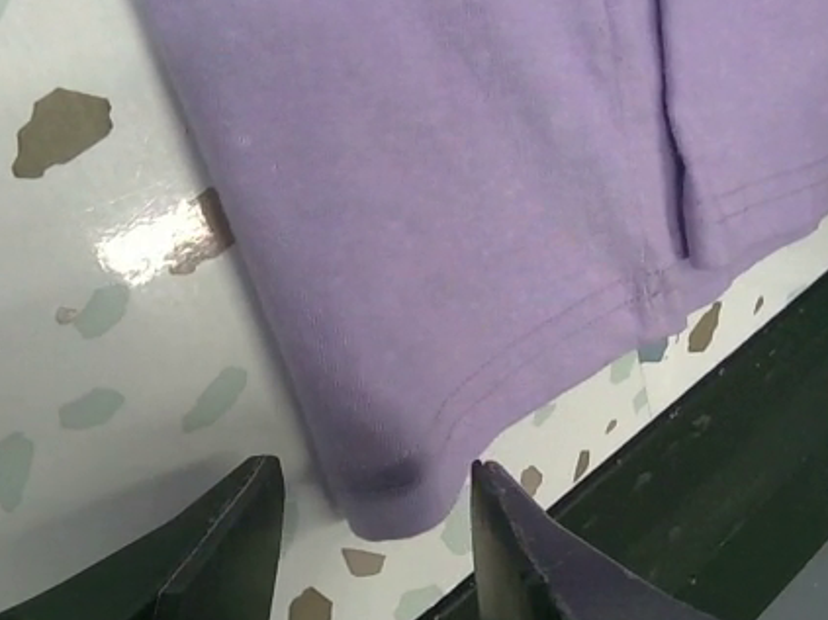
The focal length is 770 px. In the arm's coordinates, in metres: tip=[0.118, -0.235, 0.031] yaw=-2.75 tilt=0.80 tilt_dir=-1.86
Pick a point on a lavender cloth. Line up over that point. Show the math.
Lavender cloth: at (410, 57)
Going straight down, the gripper lands at: (329, 442)
Offset right in the image ≈ 0.025 m
Offset up in the image ≈ 0.079 m
Image right, in the arm's axes = (cos(yaw), sin(yaw)) = (cos(-2.75), sin(-2.75)) = (-0.924, -0.382)
Image up, in the arm's axes = (-sin(yaw), cos(yaw)) = (0.382, -0.924)
Move = offset right × image right + offset up × image up = 0.025 × (-0.924, -0.382) + 0.079 × (0.382, -0.924) = (0.007, -0.083) m
Goal = tip + move = (0.118, -0.235) + (0.007, -0.083) = (0.125, -0.318) m
Distance to move = √(0.007² + (-0.083)²) = 0.083 m
Lined up before the move (within 0.02 m)? 0.083 ≥ 0.02, so no
